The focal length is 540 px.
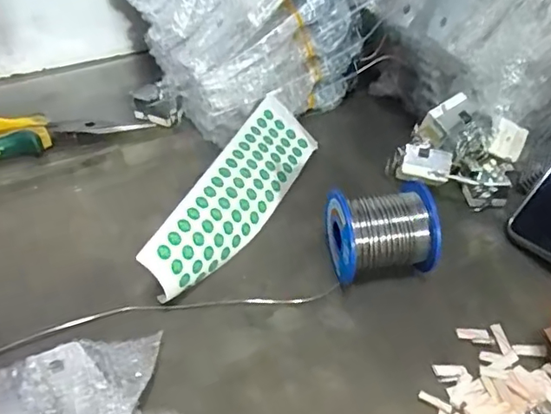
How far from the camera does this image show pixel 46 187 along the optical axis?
45.2 centimetres

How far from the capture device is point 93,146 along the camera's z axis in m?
0.488

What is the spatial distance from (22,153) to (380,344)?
349mm

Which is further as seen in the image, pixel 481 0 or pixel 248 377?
pixel 481 0

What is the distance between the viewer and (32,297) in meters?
0.370

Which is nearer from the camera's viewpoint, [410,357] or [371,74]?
[410,357]

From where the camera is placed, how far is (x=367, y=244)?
0.350m

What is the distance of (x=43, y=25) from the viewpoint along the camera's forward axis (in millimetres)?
581

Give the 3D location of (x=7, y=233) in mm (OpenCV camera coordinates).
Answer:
(-205, 20, 416)

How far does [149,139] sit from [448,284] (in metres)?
0.294

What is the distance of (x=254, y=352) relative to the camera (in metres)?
0.331

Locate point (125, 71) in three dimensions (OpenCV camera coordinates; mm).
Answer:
(-164, -148, 590)

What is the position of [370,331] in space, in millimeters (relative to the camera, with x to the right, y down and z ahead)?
(62, 81, 345)

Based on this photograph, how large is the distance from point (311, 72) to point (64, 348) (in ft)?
1.025

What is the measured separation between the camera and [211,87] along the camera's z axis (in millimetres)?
466

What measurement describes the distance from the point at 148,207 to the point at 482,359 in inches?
10.43

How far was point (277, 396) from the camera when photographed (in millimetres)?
312

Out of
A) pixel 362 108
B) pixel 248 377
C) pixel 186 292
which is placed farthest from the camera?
pixel 362 108

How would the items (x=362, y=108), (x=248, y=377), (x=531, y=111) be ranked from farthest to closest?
(x=362, y=108) > (x=531, y=111) > (x=248, y=377)

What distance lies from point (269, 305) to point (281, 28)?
0.242 m

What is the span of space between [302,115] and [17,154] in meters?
0.259

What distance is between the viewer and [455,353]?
33.1 centimetres

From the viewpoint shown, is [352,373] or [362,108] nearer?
[352,373]
